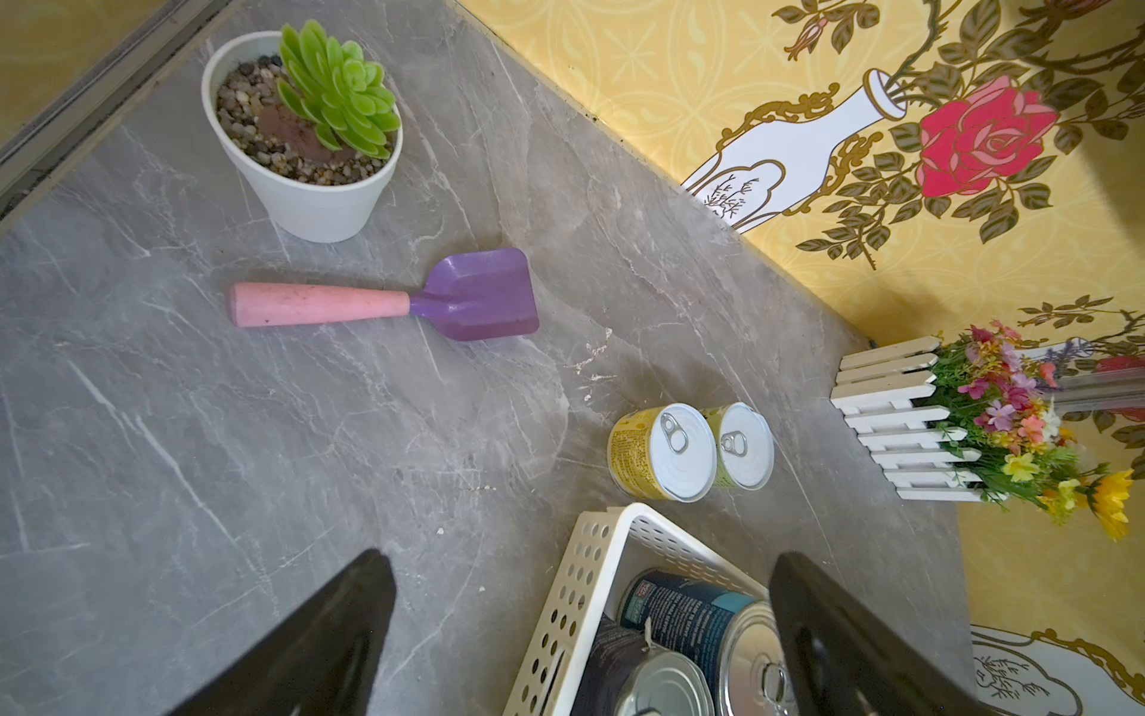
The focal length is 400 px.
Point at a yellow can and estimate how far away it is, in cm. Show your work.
Location: (662, 443)
Endpoints: (607, 452), (716, 452)
Apparent span = 716 - 607 = 109 px
Physical span ≈ 9.5 cm
Distance = focal length * physical span / apparent span = 400 * 9.5 / 109 = 34.9 cm
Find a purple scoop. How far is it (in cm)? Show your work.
Location: (474, 299)
Endpoints: (409, 305), (532, 289)
Apparent span = sqrt((532 - 409)^2 + (305 - 289)^2) = 124 px
Physical span ≈ 9.8 cm
Distance = focal length * physical span / apparent span = 400 * 9.8 / 124 = 31.6 cm
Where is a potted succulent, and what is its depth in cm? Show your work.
Location: (300, 108)
Endpoints: (238, 168), (384, 86)
Apparent span = sqrt((384 - 238)^2 + (168 - 86)^2) = 167 px
Physical span ≈ 8.4 cm
Distance = focal length * physical span / apparent span = 400 * 8.4 / 167 = 20.1 cm
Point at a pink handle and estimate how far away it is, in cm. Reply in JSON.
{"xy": [264, 304], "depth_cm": 23.7}
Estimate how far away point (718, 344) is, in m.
0.483
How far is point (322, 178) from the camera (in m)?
0.227
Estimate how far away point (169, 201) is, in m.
0.250
